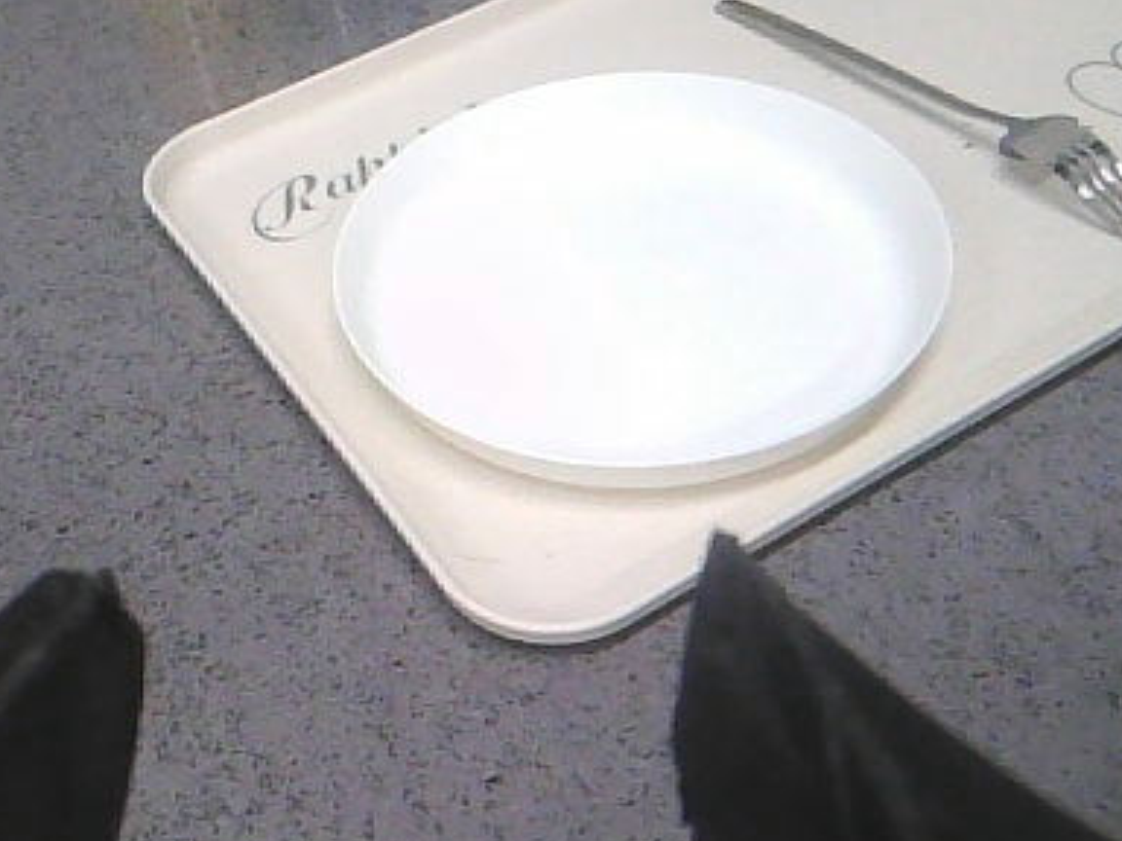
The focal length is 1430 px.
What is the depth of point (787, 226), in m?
0.453
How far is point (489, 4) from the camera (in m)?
0.561
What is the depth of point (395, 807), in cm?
32.8
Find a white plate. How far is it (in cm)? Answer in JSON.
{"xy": [623, 281], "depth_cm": 44.3}
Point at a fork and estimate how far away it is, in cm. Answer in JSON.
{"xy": [1053, 138], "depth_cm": 45.9}
